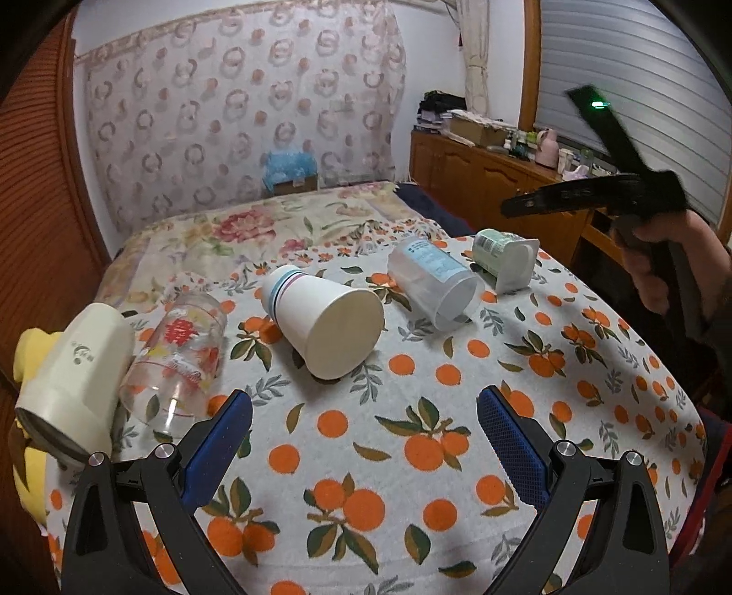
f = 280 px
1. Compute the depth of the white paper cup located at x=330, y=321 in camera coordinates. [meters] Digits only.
0.175
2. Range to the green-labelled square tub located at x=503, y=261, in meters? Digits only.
0.268
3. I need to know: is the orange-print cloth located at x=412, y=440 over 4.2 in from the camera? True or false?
true
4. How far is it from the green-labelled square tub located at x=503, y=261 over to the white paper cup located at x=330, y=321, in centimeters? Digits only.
20.1
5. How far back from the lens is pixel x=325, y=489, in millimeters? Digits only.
146
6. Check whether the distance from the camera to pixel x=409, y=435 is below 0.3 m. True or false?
true
